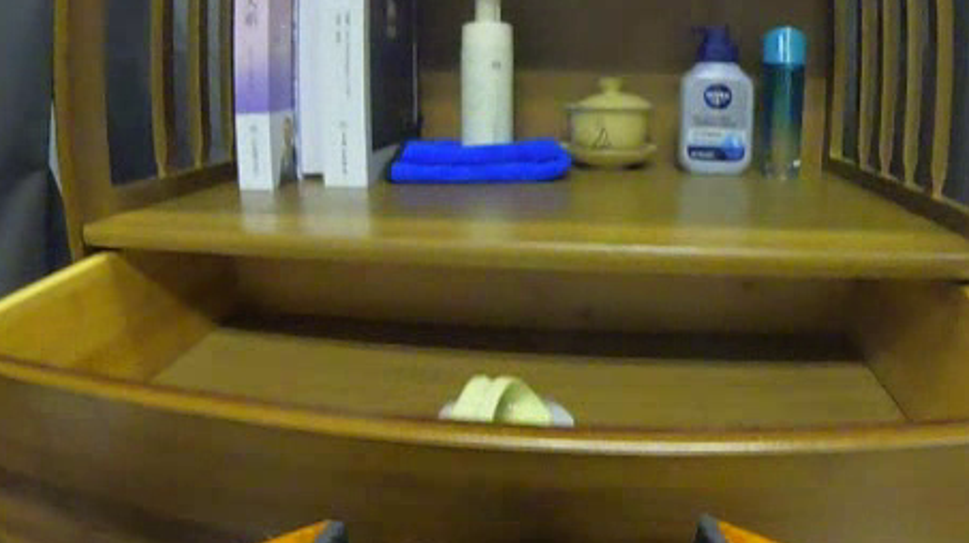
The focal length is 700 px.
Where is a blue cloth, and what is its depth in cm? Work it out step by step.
Location: (478, 154)
Opposite edges: (390, 163), (571, 160)
Apparent size = √((571 − 390)² + (163 − 160)²) = 181 px
Real size ≈ 13.8 cm
Depth = focal length × real size ÷ apparent size = 700 × 13.8 ÷ 181 = 53.4 cm
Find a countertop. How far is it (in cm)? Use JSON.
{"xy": [649, 221], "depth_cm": 38.7}
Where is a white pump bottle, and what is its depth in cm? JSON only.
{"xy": [486, 56], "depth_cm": 55.4}
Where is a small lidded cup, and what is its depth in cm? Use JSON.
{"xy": [610, 122], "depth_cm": 56.7}
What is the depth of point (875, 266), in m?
0.32
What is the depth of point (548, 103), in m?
0.66
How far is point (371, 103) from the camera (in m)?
0.51
